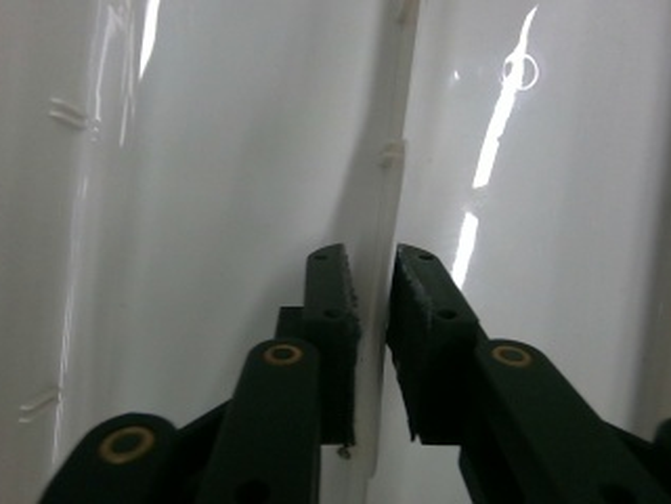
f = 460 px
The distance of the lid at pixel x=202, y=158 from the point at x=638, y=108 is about 12.1 cm.
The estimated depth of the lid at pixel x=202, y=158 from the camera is 11.9 cm.
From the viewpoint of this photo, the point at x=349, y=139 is 12.2 cm away.
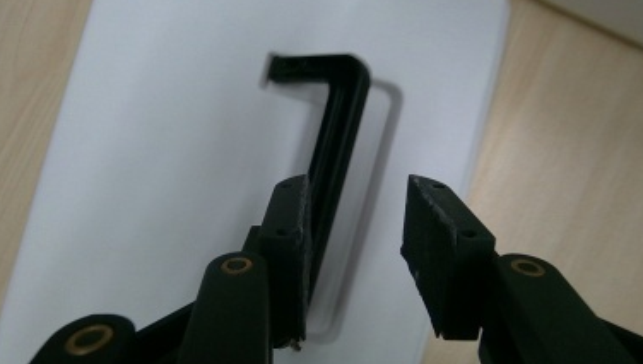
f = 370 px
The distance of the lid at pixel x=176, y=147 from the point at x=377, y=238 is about 9.1 cm.
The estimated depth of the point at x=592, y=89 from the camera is 17.1 cm.
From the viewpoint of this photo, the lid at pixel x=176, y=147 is 15.5 cm away.
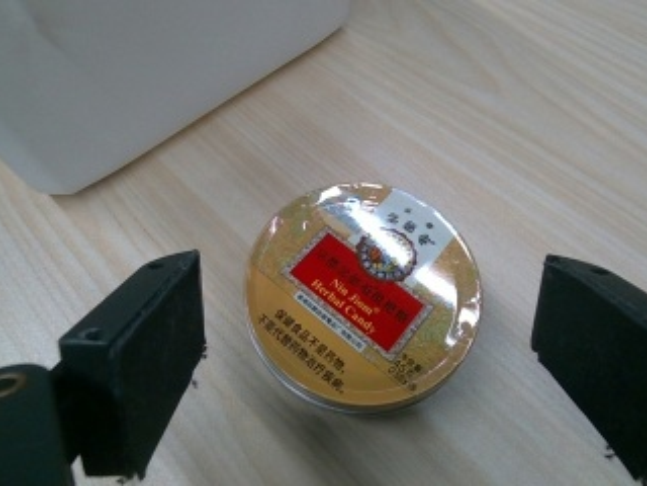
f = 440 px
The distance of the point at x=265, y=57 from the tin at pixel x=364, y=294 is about 11.2 cm.
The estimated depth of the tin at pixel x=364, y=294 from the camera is 12.3 cm.
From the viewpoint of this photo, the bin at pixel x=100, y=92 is 13.5 cm away.
